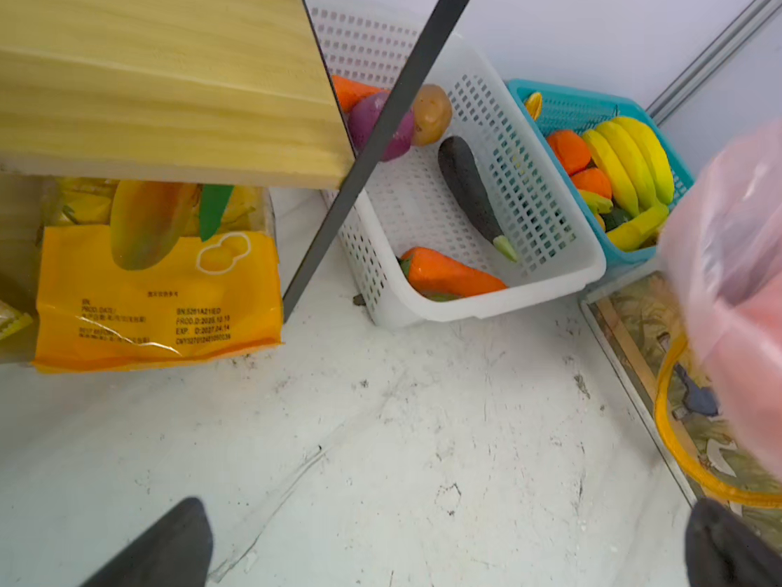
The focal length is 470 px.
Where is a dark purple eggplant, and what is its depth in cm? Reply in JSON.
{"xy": [458, 165], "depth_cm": 55.2}
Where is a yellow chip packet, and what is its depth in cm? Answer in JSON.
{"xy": [159, 256], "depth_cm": 29.1}
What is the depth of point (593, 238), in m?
0.496
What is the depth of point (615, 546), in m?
0.437
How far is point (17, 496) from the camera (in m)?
0.254
